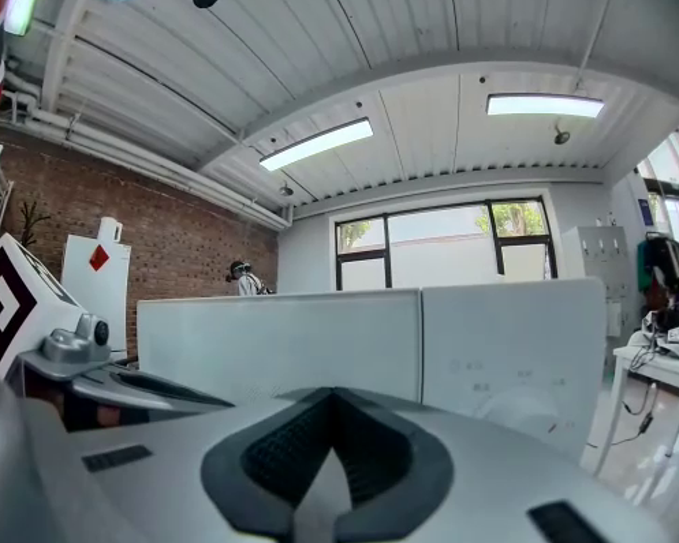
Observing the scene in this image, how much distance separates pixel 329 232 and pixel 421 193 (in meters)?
1.62

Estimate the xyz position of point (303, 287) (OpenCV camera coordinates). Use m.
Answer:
(-0.632, 0.277, 3.627)

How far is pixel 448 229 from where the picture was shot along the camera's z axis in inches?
116.39

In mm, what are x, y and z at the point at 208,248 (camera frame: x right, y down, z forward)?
(-1818, -337, 2582)

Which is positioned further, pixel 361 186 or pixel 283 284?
pixel 283 284

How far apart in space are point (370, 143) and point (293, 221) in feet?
7.08

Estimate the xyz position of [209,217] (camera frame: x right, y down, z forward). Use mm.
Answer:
(-1848, -799, 2639)

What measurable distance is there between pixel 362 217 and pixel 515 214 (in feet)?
8.07

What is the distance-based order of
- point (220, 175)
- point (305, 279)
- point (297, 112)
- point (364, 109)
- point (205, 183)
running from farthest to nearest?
point (305, 279), point (220, 175), point (205, 183), point (364, 109), point (297, 112)

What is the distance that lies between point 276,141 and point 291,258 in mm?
2114

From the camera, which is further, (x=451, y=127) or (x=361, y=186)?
(x=361, y=186)

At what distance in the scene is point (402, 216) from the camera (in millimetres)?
3264

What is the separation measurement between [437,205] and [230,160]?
3.05 metres

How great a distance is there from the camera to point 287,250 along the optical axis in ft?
12.70

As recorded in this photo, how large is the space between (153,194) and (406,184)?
3.41 m

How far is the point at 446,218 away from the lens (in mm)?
2991

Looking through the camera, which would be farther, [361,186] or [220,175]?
[361,186]

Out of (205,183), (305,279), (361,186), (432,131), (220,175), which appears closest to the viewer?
(432,131)

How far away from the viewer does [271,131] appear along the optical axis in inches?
68.93

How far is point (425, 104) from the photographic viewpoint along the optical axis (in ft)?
5.42

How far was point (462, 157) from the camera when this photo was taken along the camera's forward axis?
92.61 inches

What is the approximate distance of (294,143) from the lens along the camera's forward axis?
5.860ft

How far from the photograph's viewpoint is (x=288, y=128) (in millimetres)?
1965
